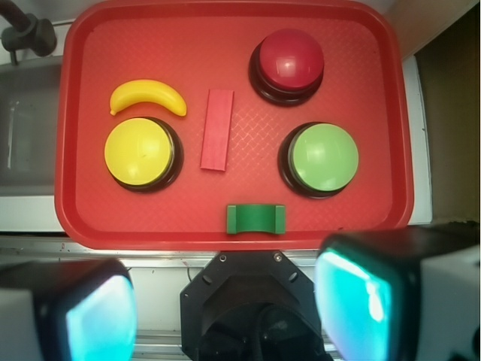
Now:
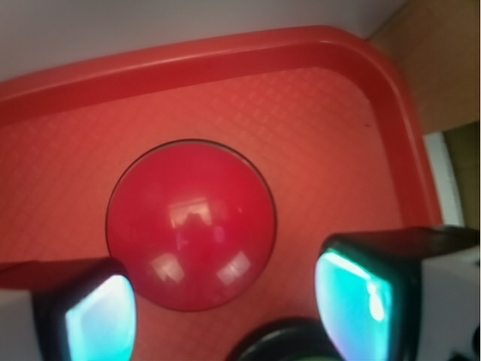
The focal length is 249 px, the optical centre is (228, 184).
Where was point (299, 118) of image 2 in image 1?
[332, 41]
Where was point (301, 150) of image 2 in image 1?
[330, 55]
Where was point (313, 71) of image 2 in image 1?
[343, 21]
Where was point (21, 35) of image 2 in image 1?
out of view
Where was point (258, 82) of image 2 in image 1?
[315, 21]
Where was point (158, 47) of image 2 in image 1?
out of view
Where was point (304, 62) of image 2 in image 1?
[339, 16]
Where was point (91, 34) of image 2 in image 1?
out of view
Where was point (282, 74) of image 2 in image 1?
[327, 20]
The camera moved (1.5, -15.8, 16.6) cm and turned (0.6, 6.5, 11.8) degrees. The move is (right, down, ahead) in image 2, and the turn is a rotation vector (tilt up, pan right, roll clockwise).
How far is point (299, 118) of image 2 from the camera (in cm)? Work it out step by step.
Same point in image 1: (332, 41)
Lens distortion: too large to triangulate
Depth by eye ≈ 15.0 cm
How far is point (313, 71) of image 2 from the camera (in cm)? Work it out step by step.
Same point in image 1: (343, 21)
Lens distortion: too large to triangulate
Depth by eye ≈ 15.2 cm
